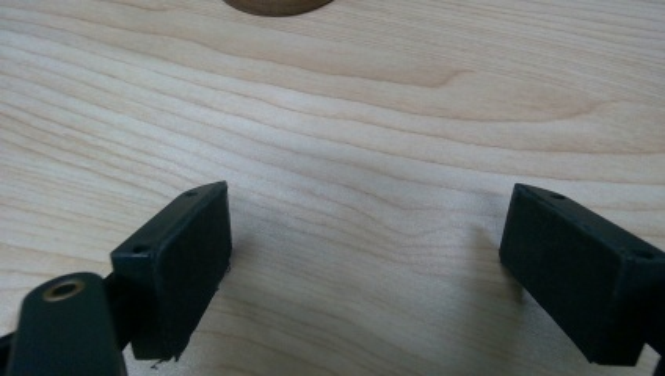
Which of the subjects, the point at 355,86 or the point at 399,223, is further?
the point at 355,86

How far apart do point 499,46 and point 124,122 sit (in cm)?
15.1

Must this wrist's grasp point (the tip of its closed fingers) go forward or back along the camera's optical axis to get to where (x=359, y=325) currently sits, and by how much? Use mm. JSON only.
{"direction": "back", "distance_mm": 20}

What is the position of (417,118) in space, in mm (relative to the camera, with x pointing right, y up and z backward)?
(31, 25, -124)

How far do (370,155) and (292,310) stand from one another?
0.056 m

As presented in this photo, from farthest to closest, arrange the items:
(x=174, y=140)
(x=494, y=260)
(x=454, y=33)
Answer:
1. (x=454, y=33)
2. (x=174, y=140)
3. (x=494, y=260)

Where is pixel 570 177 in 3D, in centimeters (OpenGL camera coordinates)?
(7.9, 0.3, -11.2)

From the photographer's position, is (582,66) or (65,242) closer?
(65,242)

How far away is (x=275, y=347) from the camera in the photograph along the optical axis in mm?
90

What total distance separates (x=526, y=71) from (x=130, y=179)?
0.152m

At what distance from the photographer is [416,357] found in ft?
0.290

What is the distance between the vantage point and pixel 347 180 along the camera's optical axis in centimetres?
11.2

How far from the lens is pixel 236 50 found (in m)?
0.141

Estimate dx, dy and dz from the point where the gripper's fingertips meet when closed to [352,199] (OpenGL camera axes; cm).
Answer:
(-0.2, 0.3, 0.3)

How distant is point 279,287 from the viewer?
0.318ft

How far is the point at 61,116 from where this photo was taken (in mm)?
126

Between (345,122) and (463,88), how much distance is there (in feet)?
0.158

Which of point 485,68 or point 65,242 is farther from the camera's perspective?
point 485,68

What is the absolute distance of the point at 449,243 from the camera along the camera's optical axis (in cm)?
10.2

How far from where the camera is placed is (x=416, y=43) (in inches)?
5.58

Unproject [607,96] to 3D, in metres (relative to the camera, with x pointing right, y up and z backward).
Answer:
(0.104, 0.035, -0.128)

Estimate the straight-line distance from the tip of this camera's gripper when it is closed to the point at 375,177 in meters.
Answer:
0.011

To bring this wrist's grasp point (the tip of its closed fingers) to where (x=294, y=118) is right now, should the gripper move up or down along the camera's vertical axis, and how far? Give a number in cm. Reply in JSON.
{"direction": "up", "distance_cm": 3.2}

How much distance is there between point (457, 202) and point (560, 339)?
0.149ft

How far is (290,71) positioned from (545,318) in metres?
0.119

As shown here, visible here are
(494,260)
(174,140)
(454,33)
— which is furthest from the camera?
(454,33)

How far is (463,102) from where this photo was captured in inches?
5.00
